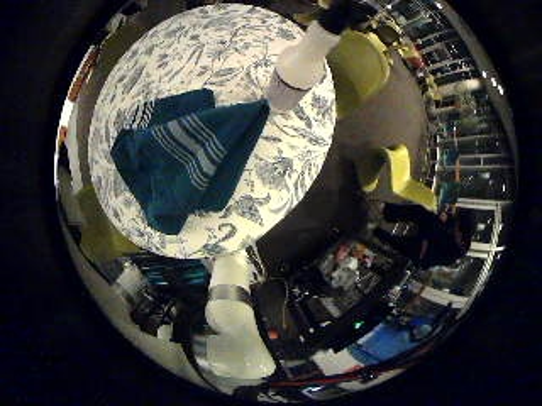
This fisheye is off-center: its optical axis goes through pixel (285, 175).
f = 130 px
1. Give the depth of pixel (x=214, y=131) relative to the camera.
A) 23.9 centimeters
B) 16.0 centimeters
B)
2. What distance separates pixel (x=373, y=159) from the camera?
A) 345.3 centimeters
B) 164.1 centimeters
B)
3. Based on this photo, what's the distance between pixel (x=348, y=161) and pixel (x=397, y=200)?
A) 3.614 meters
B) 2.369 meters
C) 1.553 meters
C)
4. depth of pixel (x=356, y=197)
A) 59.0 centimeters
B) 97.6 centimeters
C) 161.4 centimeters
C)
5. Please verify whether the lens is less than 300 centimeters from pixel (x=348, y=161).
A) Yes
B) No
A)
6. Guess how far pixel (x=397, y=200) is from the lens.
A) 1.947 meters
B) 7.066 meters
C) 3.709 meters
A)
